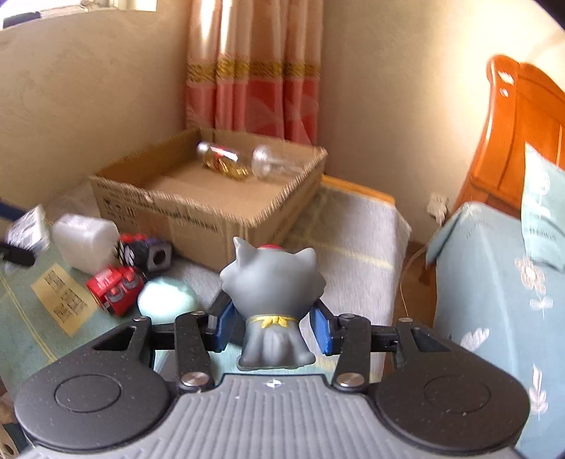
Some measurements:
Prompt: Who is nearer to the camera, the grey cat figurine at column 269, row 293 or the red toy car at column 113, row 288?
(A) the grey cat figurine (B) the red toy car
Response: A

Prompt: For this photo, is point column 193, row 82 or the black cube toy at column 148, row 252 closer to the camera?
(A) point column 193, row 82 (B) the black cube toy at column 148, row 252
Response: B

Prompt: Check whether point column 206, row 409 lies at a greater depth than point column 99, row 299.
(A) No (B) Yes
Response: A

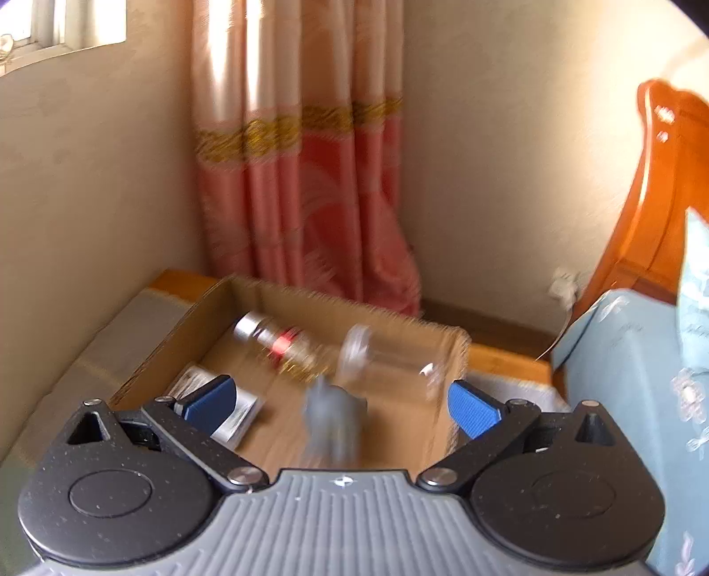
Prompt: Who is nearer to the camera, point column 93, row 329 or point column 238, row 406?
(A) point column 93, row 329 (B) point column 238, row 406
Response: B

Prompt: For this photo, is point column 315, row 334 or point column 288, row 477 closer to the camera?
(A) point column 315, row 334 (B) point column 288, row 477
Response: B

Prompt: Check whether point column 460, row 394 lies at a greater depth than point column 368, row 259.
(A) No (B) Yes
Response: A

